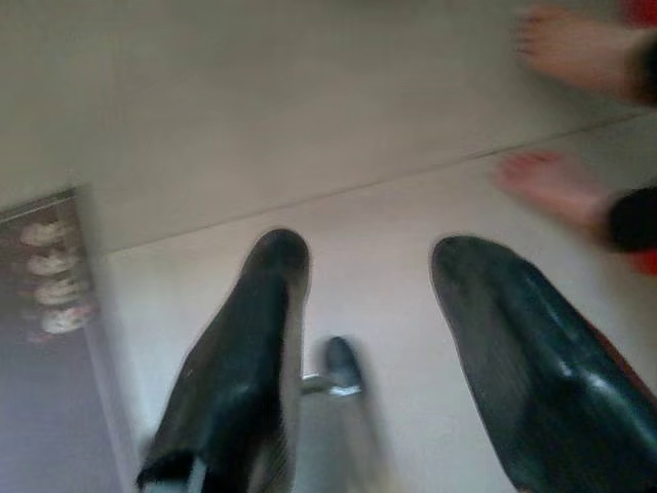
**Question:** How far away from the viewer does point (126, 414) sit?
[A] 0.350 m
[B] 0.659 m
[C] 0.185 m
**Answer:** [B] 0.659 m

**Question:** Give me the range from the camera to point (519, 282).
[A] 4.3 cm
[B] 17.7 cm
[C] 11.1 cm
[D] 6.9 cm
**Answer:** [D] 6.9 cm

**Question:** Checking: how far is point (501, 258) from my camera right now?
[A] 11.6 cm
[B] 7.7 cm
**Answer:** [B] 7.7 cm

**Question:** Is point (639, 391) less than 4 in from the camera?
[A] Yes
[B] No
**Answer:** [A] Yes

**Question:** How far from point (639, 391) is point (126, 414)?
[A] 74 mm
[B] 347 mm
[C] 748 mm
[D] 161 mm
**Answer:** [C] 748 mm

